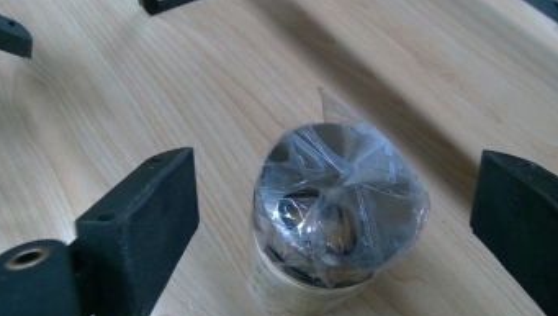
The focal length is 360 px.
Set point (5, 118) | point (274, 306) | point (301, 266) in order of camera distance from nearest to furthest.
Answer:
point (301, 266), point (274, 306), point (5, 118)

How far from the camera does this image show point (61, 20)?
290 millimetres

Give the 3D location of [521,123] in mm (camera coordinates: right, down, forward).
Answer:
(201, -28, 279)

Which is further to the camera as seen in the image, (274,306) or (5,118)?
(5,118)

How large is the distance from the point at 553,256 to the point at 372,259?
4.7cm

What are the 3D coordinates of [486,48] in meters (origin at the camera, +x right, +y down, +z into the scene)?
(0.199, -0.105, 0.322)

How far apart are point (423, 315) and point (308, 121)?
145 millimetres

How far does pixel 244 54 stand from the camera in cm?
29.0

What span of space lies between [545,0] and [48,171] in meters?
1.94

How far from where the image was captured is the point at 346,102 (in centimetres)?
27.4

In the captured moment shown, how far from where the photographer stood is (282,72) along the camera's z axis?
0.28 metres

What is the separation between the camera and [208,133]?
250 millimetres

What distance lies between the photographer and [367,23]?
324mm

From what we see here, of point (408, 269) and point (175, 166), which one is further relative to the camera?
point (408, 269)

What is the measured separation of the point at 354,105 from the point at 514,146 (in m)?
0.13

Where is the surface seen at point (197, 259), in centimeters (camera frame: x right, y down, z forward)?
(-4.6, 5.7, 20.7)

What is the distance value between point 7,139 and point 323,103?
211 mm

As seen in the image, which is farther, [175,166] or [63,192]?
[63,192]

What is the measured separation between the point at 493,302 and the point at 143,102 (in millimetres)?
263

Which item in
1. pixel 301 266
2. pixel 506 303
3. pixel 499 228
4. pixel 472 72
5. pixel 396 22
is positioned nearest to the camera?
pixel 499 228

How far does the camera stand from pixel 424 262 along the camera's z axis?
216mm

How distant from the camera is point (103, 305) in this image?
7.2 centimetres

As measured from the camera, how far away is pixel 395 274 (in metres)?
0.21
